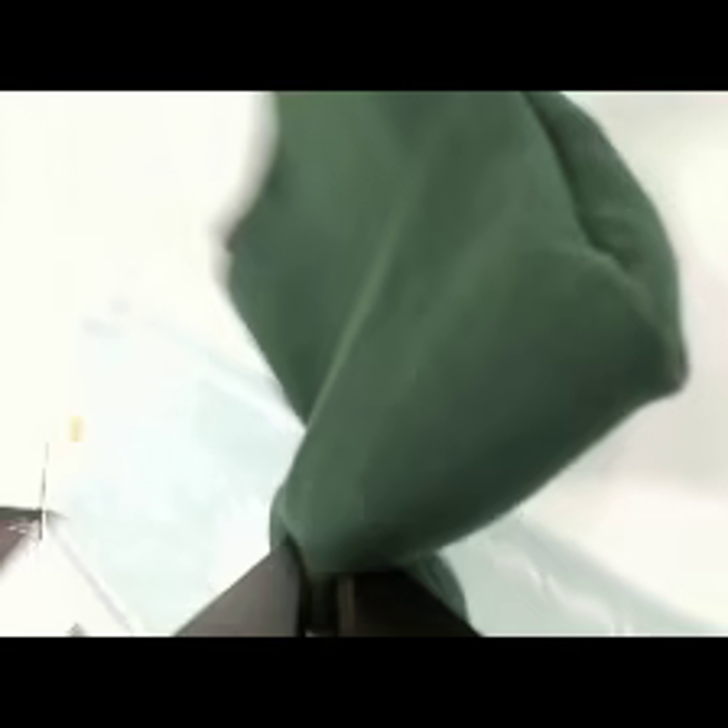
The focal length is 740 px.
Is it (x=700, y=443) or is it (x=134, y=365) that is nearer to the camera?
(x=700, y=443)

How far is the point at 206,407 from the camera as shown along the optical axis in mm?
530

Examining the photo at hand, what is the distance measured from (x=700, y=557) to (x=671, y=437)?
42 mm

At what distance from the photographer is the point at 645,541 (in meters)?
0.27

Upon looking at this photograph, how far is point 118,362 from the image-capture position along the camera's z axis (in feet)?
2.14

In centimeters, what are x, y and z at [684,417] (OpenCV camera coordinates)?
(12.7, 0.5, 25.8)

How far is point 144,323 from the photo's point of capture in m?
0.60

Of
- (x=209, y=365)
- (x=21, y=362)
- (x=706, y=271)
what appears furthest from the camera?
(x=21, y=362)

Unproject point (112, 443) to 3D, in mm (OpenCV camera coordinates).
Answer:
(-184, 35, 673)

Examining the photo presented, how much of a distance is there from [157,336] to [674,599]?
0.43 meters

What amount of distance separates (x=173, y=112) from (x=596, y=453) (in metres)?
0.40

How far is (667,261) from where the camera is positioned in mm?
258

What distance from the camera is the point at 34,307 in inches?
32.60

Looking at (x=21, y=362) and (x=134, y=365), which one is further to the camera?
(x=21, y=362)

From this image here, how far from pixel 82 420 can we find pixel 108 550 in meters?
0.13

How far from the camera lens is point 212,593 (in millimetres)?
537

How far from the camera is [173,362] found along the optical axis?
56.7cm

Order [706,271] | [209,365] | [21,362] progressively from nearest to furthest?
[706,271] < [209,365] < [21,362]

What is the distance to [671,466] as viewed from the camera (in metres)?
0.26

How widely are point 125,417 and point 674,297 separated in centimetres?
48.7

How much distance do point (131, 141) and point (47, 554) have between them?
1.550 feet

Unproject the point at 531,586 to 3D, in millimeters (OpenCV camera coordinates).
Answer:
(91, 77, 316)

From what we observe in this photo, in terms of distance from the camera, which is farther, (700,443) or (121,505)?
(121,505)
